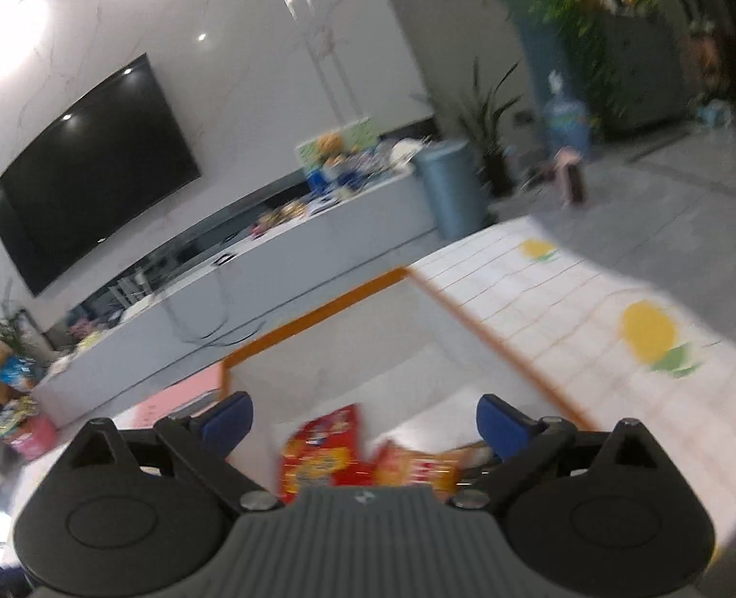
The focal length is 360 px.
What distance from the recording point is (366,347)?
1.245 ft

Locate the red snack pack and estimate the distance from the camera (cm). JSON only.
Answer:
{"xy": [324, 453], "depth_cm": 29.6}

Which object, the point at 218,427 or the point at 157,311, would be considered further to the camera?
the point at 157,311

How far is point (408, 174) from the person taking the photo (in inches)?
59.54

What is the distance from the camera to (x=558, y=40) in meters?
1.610

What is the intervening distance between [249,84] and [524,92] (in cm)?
153.3

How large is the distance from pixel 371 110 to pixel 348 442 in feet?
5.504

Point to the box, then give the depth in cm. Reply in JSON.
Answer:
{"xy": [319, 311], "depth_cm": 35.1}

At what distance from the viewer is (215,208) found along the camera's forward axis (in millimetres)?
1580

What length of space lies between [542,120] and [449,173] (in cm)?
107.4

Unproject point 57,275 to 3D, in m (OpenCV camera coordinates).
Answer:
(-1.584, -0.137, 1.325)

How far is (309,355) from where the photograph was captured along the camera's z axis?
1.186ft

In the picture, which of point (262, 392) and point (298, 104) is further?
point (298, 104)

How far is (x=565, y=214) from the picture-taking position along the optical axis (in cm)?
134.7

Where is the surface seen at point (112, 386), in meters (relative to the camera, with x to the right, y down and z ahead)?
(-1.305, 0.436, 1.463)

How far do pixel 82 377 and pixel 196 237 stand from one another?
3.166 feet

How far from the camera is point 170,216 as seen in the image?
59.78 inches

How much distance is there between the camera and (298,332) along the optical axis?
1.147 feet

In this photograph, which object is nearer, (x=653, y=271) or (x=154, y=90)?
(x=653, y=271)
